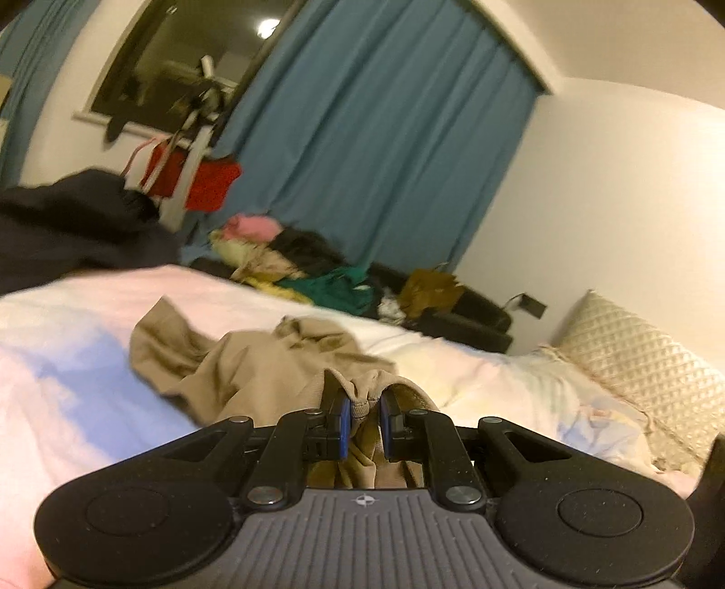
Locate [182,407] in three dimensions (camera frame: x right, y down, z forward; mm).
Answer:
(-177, 87, 283)

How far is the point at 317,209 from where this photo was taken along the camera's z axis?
160.7 centimetres

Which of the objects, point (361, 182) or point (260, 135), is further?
point (361, 182)

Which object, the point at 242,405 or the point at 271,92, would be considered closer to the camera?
the point at 242,405

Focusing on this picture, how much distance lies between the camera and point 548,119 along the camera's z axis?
6.021ft

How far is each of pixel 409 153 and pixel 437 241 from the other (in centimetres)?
60.9

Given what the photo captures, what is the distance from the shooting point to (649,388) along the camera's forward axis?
1.035 metres

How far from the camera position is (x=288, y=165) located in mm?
1406

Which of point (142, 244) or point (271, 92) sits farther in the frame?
point (271, 92)

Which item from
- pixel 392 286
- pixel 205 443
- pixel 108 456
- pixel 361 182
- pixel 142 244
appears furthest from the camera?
pixel 392 286

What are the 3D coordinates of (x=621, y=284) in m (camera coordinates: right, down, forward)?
(1.276, -0.163, 1.346)

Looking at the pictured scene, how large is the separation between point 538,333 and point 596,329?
378 mm

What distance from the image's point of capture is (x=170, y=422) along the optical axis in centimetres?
26.0

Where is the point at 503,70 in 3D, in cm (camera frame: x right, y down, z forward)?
(91.0, -165.1, 168.1)

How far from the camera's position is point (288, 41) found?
3.641 feet

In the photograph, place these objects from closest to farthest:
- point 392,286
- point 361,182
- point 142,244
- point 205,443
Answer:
point 205,443, point 142,244, point 361,182, point 392,286

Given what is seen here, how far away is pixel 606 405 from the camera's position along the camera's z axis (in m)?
0.982

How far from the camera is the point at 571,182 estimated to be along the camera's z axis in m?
1.664

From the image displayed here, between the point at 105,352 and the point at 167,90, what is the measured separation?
1598 millimetres

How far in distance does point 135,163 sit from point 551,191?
228.4 centimetres

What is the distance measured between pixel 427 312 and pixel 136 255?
3.774ft

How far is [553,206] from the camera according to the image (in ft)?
5.757

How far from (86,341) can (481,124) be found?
7.311ft
